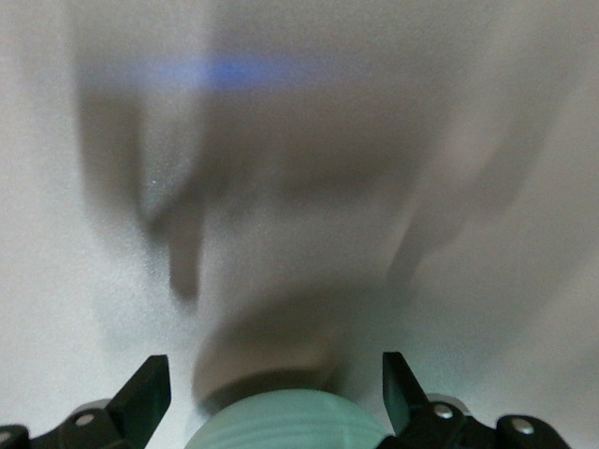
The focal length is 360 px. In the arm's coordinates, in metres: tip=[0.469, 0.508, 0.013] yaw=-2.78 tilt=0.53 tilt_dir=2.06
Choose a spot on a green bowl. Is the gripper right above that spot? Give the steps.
Green bowl: at (289, 421)
Spot straight below the gripper: (276, 333)
Offset right in the picture ≈ 0.004 m
Offset up in the picture ≈ -0.015 m
Picture right, in the arm's axes = (cos(yaw), sin(yaw)) = (cos(-2.78), sin(-2.78)) = (-0.935, -0.354)
Picture up, in the arm's axes = (-sin(yaw), cos(yaw)) = (0.354, -0.935)
Move = offset right × picture right + offset up × picture up = 0.004 × (-0.935, -0.354) + (-0.015) × (0.354, -0.935) = (-0.009, 0.013) m
Target = tip + move = (0.469, 0.508) + (-0.009, 0.013) = (0.460, 0.521) m
Length of the move = √((-0.009)² + 0.013²) = 0.016 m
Lined up (within 0.02 m)? 0.016 < 0.02, so yes
